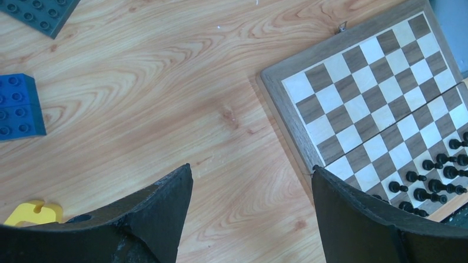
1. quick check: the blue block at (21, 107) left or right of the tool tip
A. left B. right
A
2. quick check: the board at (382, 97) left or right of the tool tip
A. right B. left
A
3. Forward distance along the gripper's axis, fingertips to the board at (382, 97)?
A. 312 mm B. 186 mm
B
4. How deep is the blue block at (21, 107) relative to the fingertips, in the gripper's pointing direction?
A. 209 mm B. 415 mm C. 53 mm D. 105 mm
D
